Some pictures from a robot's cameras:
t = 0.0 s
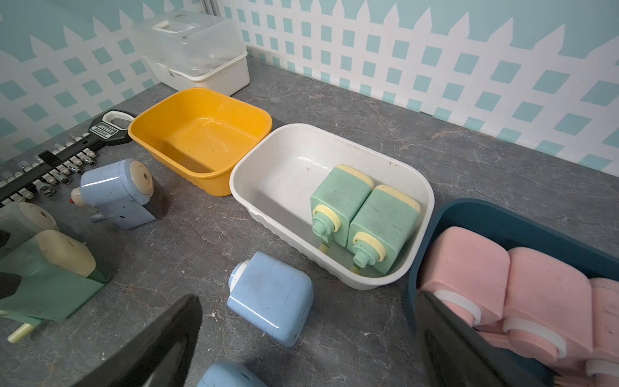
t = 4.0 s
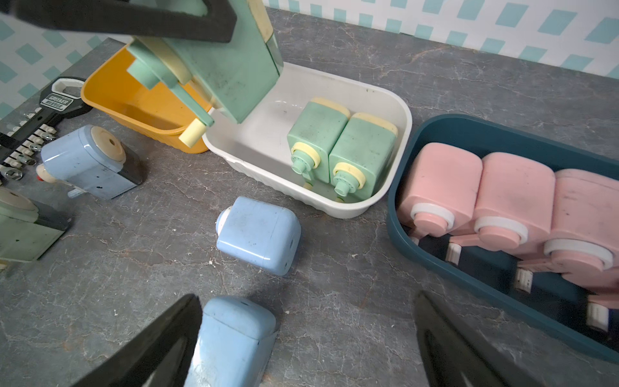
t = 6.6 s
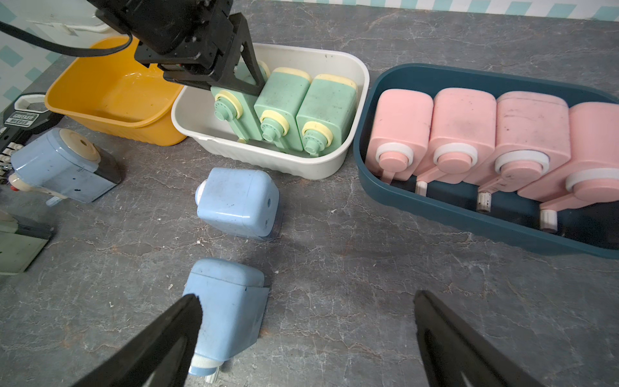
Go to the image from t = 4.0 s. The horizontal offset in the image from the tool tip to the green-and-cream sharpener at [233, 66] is 49 millimetres left.
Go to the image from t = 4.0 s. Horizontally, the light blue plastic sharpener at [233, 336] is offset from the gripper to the left.
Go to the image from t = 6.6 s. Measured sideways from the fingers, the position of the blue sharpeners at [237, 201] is 64 millimetres left.
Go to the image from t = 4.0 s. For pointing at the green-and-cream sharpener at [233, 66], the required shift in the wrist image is up.
